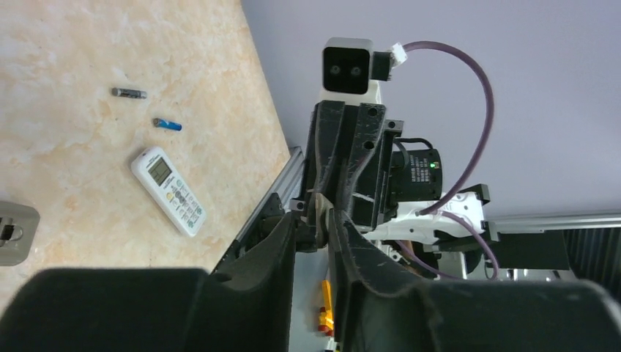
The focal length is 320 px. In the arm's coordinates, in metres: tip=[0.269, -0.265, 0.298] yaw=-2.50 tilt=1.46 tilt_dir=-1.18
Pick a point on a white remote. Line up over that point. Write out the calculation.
White remote: pixel (154, 170)
Going straight down, the gripper lands: left of the picture
Offset right in the picture ≈ 0.112 m
Offset up in the picture ≈ 0.122 m
Picture right, in the arm's axes = (cos(yaw), sin(yaw)) = (cos(-2.50), sin(-2.50)) = (-0.801, -0.598)
Picture up, in the arm's axes = (-sin(yaw), cos(yaw)) = (0.598, -0.801)
Move = offset right × picture right + offset up × picture up = 0.112 × (-0.801, -0.598) + 0.122 × (0.598, -0.801) = (-0.017, -0.165) m
Target = tip + move = (0.269, -0.265) + (-0.017, -0.165) = (0.252, -0.430) m
Distance to move = √((-0.017)² + (-0.165)²) = 0.166 m
Lined up before the move (within 0.02 m)? 0.166 ≥ 0.02, so no
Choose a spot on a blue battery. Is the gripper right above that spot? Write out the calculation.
Blue battery: pixel (160, 122)
Going straight down, the gripper lands: left of the picture
Offset right in the picture ≈ 0.114 m
Offset up in the picture ≈ 0.196 m
Picture right, in the arm's axes = (cos(yaw), sin(yaw)) = (cos(-2.50), sin(-2.50)) = (-0.801, -0.598)
Picture up, in the arm's axes = (-sin(yaw), cos(yaw)) = (0.598, -0.801)
Move = offset right × picture right + offset up × picture up = 0.114 × (-0.801, -0.598) + 0.196 × (0.598, -0.801) = (0.026, -0.225) m
Target = tip + move = (0.269, -0.265) + (0.026, -0.225) = (0.295, -0.490) m
Distance to move = √(0.026² + (-0.225)²) = 0.226 m
Lined up (within 0.02 m)? 0.226 ≥ 0.02, so no
